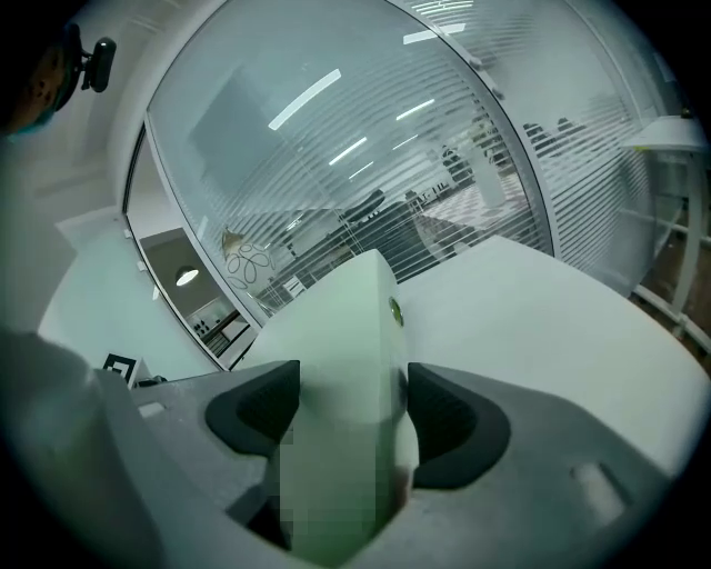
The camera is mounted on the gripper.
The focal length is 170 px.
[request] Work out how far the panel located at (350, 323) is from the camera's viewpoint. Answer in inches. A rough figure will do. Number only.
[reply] 4
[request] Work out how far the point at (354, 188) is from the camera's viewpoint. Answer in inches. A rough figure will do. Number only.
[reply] 15
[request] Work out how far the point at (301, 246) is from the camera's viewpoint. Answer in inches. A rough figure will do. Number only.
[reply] 19
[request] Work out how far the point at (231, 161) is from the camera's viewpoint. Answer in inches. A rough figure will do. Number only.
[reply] 15
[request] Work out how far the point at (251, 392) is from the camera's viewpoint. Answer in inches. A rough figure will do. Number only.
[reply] 2
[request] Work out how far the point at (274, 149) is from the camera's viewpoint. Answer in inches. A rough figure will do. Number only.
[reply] 14
